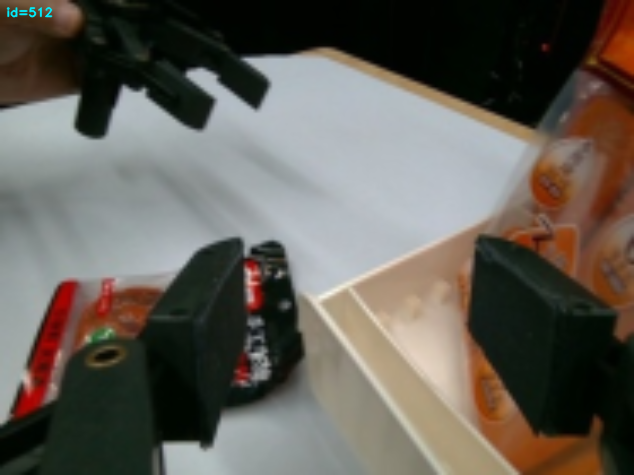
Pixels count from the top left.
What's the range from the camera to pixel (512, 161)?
0.434m
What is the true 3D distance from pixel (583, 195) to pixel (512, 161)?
0.269m
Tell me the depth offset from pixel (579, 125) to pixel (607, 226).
-0.040m
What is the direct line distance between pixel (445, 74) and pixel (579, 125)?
1.551m
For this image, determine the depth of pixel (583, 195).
0.185m
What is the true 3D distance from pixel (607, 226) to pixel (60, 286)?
0.312m
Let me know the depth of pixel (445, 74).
1.606m
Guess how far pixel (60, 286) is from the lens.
0.288m
